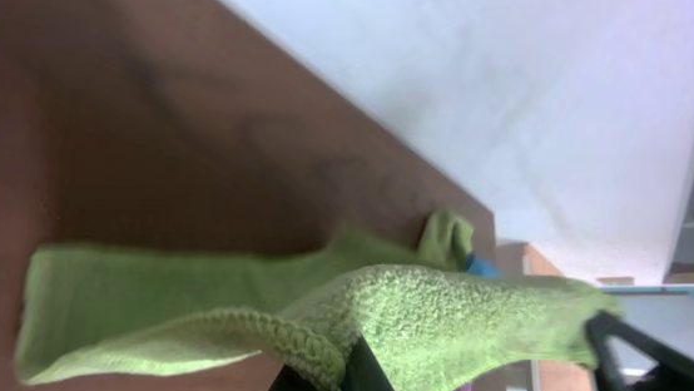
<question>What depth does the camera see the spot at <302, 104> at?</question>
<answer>16.7 in.</answer>
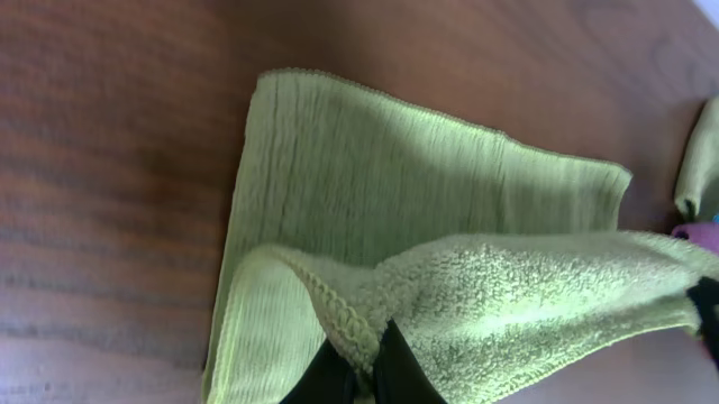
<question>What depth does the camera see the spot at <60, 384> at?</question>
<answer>4.6 in.</answer>
